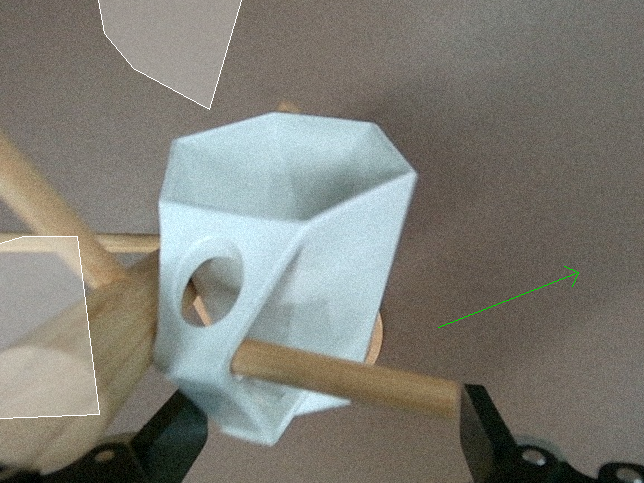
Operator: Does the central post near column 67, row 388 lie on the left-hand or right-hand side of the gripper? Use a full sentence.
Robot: In this image, the central post near column 67, row 388 sits on the gripper's left.
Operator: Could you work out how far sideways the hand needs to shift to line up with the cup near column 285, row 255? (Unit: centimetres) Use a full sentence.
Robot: Laterally, the cup near column 285, row 255 lies away from the gripper tips by 0.9 cm to the left.
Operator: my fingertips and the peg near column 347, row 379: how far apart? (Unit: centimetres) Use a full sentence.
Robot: The separation between the fingertips and the peg near column 347, row 379 measures 6.9 cm.
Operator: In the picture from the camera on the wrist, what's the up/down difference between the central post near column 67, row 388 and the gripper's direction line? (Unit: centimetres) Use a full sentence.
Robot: In the gripper's frame, the central post near column 67, row 388 sits relative to its pointing line, up or down, at 4.4 cm up.
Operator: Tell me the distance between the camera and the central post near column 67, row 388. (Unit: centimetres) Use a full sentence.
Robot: The distance between the lens and the central post near column 67, row 388 is 7.8 cm.
